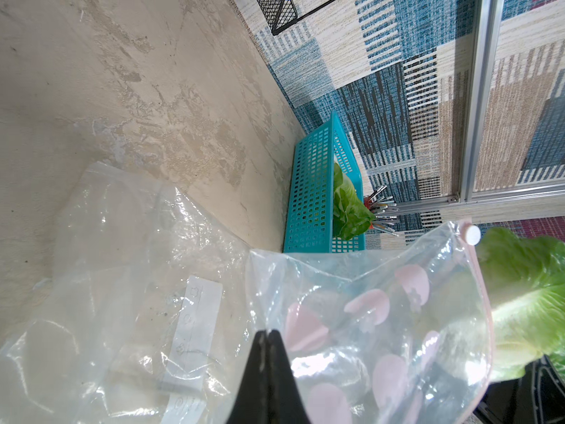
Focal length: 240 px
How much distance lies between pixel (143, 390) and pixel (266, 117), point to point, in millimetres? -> 421 mm
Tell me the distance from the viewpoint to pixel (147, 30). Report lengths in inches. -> 9.6 in
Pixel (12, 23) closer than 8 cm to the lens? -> no
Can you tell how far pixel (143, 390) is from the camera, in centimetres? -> 20.2 cm
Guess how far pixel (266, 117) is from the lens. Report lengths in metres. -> 0.462 m
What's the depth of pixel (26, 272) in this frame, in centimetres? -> 14.6 cm
